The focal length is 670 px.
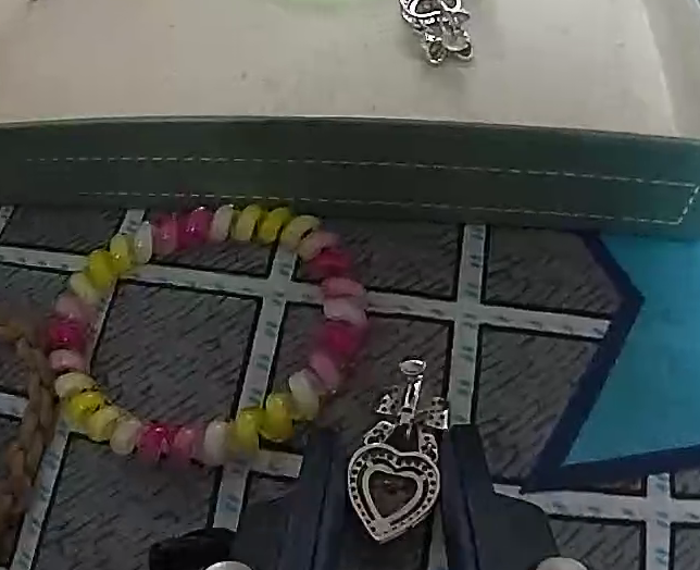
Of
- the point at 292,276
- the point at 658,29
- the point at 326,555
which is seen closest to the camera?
the point at 326,555

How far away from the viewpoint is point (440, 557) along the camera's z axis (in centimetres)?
11.9

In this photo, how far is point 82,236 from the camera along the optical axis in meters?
0.17

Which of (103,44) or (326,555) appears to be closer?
(326,555)

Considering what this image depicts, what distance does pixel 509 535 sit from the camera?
8.7 cm

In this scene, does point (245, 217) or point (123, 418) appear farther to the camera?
point (245, 217)

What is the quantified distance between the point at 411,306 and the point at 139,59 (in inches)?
4.75

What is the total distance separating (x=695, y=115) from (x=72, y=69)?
0.19 m

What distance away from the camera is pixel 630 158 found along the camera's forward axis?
0.417ft

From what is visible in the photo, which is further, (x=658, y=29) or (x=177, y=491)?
(x=658, y=29)

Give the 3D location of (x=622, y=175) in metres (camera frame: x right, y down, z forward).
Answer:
(0.058, -0.023, 0.132)

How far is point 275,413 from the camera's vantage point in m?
0.13

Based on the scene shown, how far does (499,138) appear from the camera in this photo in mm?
128

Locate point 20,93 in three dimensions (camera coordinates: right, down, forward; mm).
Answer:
(-109, -63, 195)

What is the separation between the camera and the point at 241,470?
131mm

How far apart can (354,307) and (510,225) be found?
43 mm

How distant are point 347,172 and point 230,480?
0.07 m

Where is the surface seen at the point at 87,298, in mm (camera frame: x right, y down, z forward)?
(-62, 3, 148)

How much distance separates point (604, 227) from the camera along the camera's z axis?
0.15m

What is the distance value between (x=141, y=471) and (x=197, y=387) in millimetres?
22

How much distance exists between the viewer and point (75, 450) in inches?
5.34

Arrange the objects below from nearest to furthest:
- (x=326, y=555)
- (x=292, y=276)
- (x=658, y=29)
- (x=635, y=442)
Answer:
(x=326, y=555) → (x=635, y=442) → (x=292, y=276) → (x=658, y=29)

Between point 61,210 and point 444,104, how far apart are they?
10.8 centimetres
